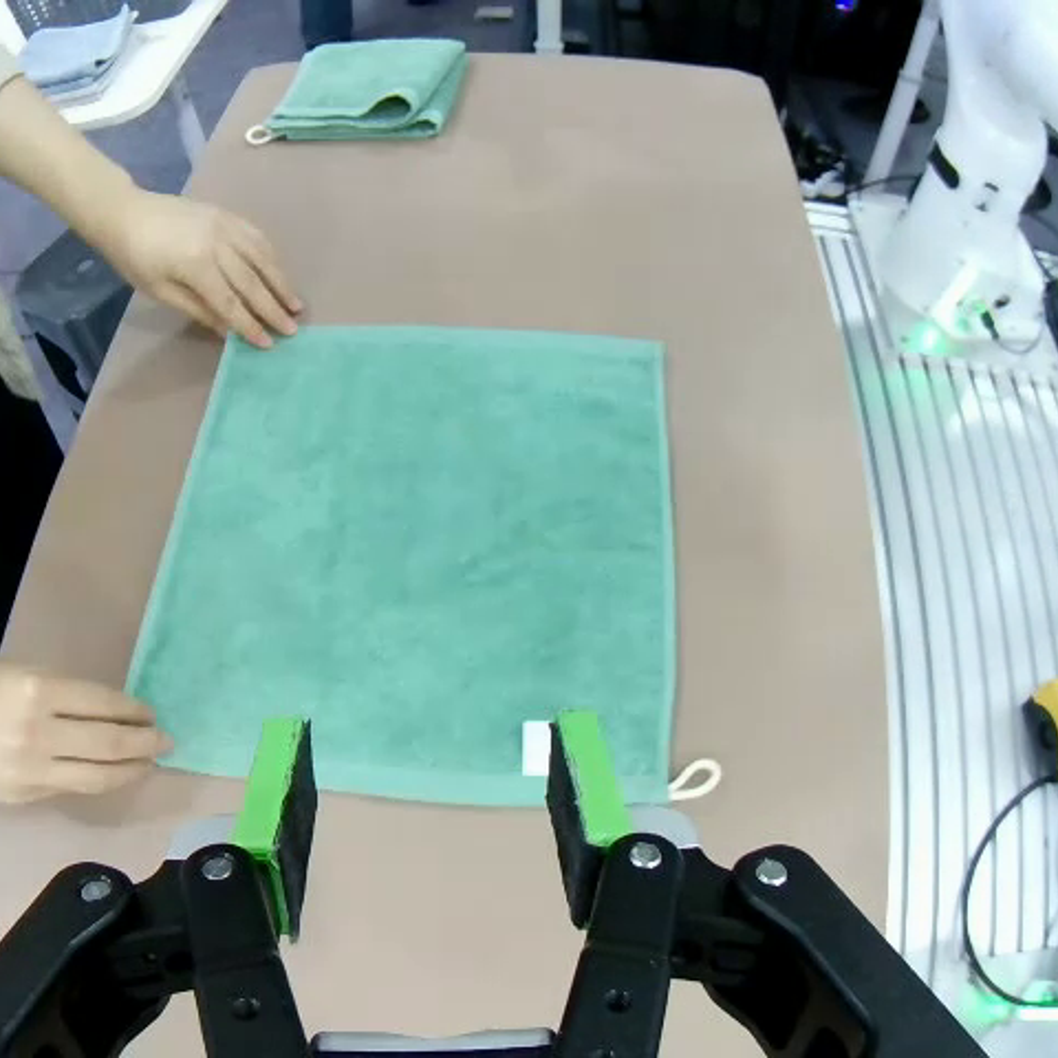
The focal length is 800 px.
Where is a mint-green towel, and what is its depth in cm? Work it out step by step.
Pixel: (419, 554)
Edge pixels: (164, 551), (672, 576)
Apparent span = √((672 - 164)² + (576 - 551)²) = 509 px
Physical span ≈ 33.7 cm
Distance = focal length × physical span / apparent span = 800 × 33.7 / 509 = 53.0 cm
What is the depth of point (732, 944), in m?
0.097
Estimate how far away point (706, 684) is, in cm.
45.5
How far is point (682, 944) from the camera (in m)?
0.102
